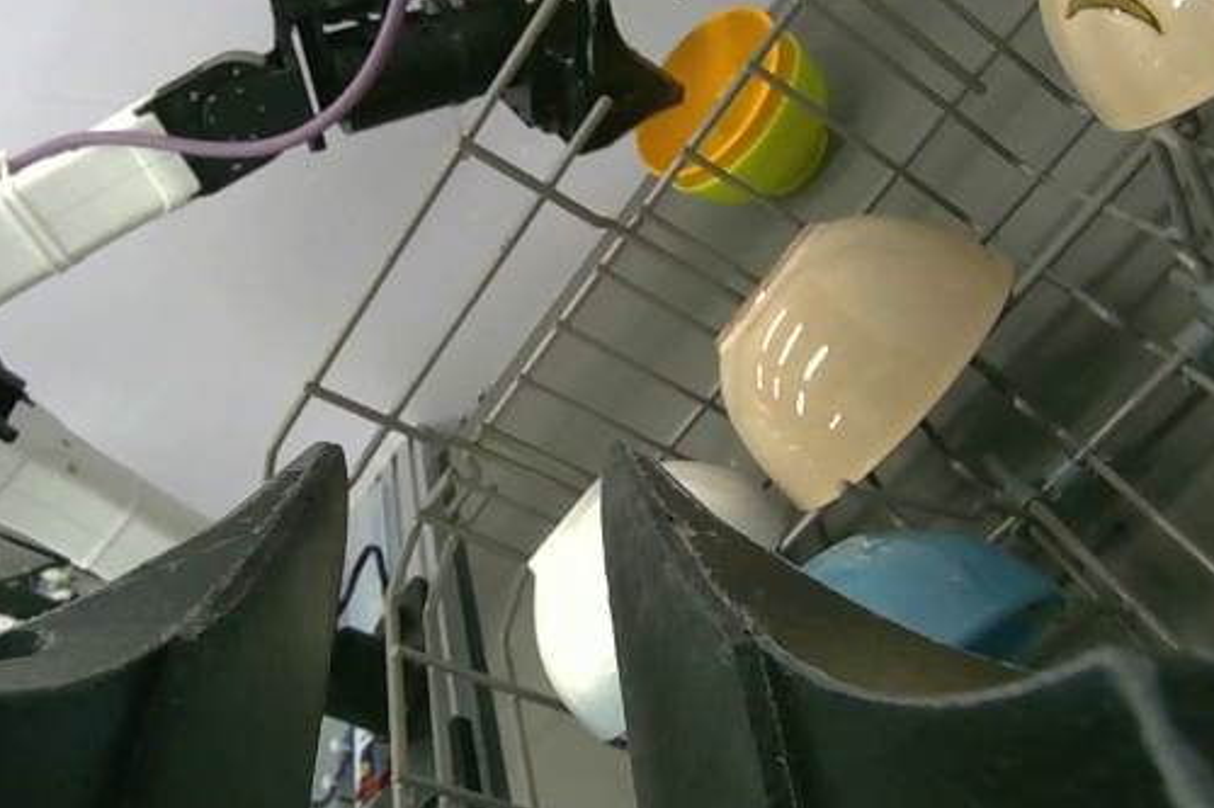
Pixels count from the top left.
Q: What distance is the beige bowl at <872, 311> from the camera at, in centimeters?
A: It's 30.5 centimeters away.
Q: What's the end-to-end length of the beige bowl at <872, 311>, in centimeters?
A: around 9.9 centimeters
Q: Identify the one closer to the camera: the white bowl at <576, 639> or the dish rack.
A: The dish rack, it seems.
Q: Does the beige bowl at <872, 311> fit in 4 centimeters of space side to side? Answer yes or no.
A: No
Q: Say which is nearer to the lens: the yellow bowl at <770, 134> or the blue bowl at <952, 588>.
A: The blue bowl.
